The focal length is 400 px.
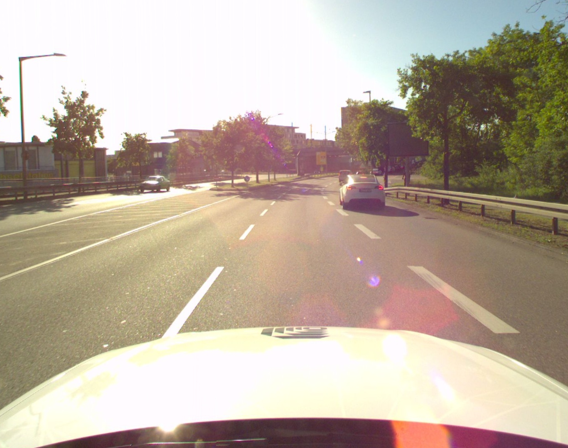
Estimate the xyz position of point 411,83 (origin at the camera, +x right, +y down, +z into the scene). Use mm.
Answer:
(5434, -5918, 16504)

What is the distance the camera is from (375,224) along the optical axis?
13008 millimetres

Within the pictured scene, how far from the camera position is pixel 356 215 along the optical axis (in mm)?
15803

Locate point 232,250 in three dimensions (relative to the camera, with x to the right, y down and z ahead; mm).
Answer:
(-1077, 523, 8600)

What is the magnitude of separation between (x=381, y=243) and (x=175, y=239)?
503cm

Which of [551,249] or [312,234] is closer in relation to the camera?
[551,249]

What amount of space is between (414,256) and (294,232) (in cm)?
415

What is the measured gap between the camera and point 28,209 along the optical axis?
62.6 ft

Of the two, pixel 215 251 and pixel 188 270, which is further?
pixel 215 251

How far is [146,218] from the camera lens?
591 inches

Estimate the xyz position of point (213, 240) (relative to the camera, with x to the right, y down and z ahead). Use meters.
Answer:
(-1.71, 0.36, 9.92)

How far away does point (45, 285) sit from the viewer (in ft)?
19.6

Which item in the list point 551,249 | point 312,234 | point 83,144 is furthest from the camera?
point 83,144

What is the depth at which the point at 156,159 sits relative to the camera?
237ft

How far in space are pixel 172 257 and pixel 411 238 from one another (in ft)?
18.8

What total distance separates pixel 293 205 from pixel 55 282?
16649mm

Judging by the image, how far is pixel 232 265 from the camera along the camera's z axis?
7.21 m

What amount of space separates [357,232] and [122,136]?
38101mm

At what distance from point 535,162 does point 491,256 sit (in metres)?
14.3

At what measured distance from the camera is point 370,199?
17.1 m

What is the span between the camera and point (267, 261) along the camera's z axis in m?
7.52

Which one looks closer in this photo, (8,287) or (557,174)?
(8,287)

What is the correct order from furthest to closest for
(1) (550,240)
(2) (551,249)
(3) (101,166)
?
(3) (101,166) > (1) (550,240) > (2) (551,249)
